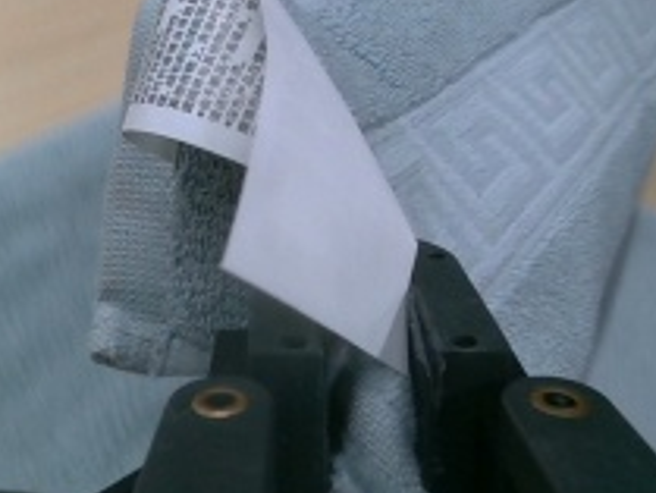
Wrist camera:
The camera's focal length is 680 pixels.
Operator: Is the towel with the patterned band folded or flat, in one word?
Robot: Folded
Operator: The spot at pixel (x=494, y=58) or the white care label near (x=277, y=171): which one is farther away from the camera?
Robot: The spot at pixel (x=494, y=58)
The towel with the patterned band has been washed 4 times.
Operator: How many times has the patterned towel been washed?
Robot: It has been washed 4 times.
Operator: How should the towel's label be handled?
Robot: Hold it gently and avoid pulling hard, so it doesn't tear.
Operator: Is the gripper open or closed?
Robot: The gripper is partly open, with a gap between its fingers.
